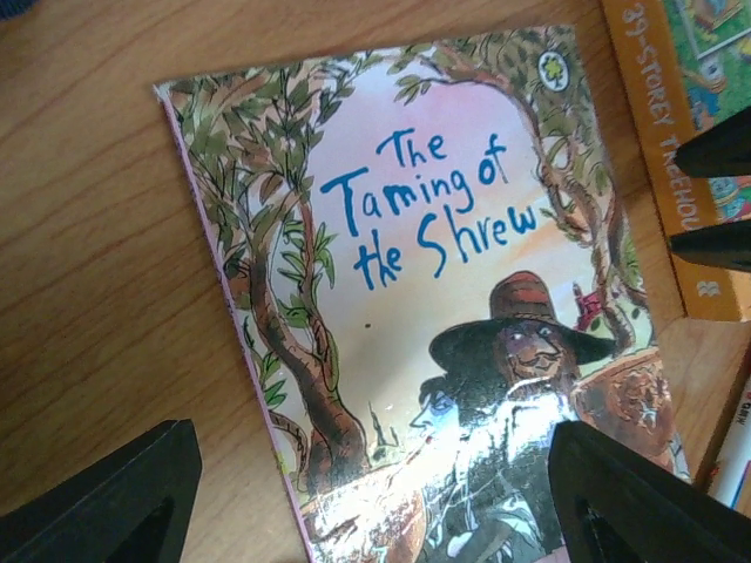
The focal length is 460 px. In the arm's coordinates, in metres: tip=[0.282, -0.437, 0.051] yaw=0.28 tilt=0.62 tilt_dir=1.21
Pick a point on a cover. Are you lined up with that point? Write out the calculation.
Cover: pixel (415, 225)
Spot straight below the gripper: (328, 415)
Error right in the picture: about 0.025 m
Error up in the picture: about 0.053 m
Picture right, in the arm's axes = (cos(yaw), sin(yaw)) = (cos(0.28), sin(0.28)) = (0.961, 0.276)
Picture up, in the arm's axes = (-sin(yaw), cos(yaw)) = (-0.276, 0.961)
Move = error right * picture right + error up * picture up = 0.025 * (0.961, 0.276) + 0.053 * (-0.276, 0.961) = (0.009, 0.058) m
Target = tip + move = (0.282, -0.437) + (0.009, 0.058) = (0.291, -0.379) m
Distance to move = sqrt(0.009^2 + 0.058^2) = 0.059 m
Lined up (within 0.02 m)? 0.059 >= 0.02, so no
